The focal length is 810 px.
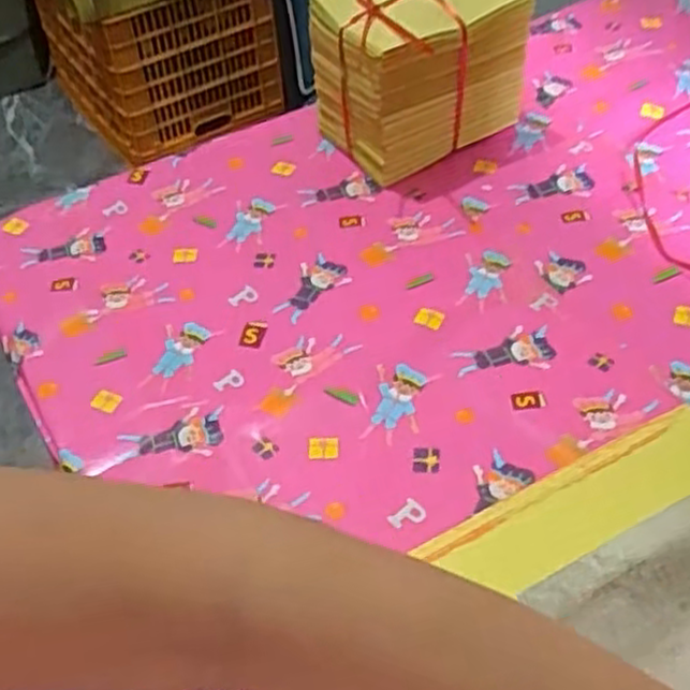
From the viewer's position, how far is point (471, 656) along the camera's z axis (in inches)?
8.91

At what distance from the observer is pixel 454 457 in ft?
1.819

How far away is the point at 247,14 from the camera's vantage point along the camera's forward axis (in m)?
1.876

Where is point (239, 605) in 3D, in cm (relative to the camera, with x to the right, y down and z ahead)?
(-2.9, 7.1, 21.2)

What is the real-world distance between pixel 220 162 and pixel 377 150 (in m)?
0.157

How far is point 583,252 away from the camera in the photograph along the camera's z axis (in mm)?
690

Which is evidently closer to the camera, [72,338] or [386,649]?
[386,649]

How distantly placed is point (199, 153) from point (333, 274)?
0.714 feet

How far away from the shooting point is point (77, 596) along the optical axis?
0.196 metres

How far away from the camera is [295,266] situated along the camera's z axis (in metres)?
0.692

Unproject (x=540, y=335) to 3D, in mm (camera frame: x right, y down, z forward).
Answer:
(148, -5, 629)

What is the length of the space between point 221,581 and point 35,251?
1.911 feet

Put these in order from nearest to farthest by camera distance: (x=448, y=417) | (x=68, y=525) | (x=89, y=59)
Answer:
(x=68, y=525)
(x=448, y=417)
(x=89, y=59)

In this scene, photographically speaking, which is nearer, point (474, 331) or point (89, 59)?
point (474, 331)

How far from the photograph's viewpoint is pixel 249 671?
227mm

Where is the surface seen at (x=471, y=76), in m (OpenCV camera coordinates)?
(0.109, -0.231, 0.742)

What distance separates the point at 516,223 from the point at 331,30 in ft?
0.750

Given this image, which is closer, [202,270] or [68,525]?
[68,525]

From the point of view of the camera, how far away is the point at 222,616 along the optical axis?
21.0 cm

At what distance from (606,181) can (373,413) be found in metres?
0.333

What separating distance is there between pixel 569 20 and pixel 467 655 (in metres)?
0.847

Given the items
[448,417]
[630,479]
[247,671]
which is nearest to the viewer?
[247,671]

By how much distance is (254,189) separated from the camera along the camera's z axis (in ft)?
2.512
